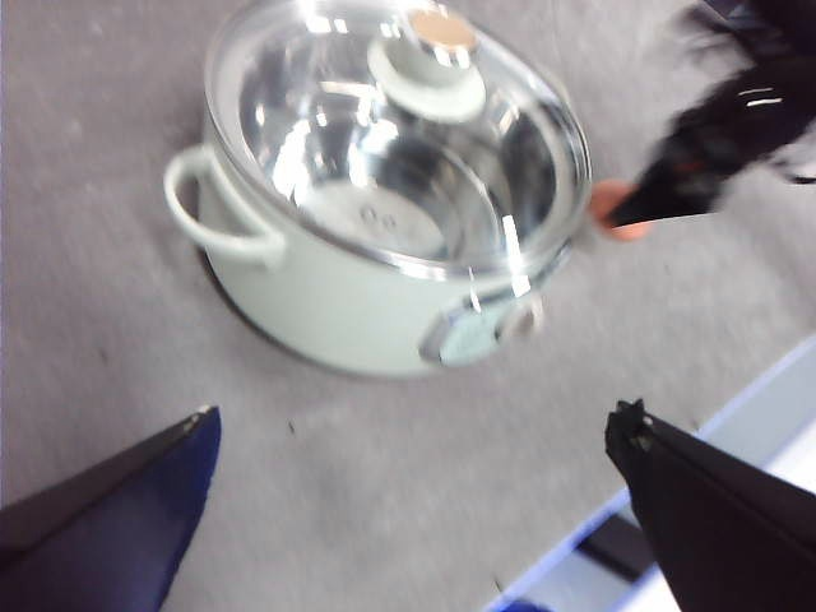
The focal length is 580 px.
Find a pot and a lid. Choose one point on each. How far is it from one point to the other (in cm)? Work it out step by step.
Pot: pixel (389, 168), depth: about 48.3 cm
Lid: pixel (474, 171), depth: about 47.6 cm
Difference across the image: about 7.1 cm
Depth difference = 48.3 - 47.6 = 0.7 cm
Distance = sqrt(difference across the image^2 + depth difference^2) = sqrt(7.1^2 + 0.7^2) = 7.1 cm
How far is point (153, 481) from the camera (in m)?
0.102
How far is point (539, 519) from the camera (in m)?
0.389
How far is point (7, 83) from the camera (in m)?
0.455
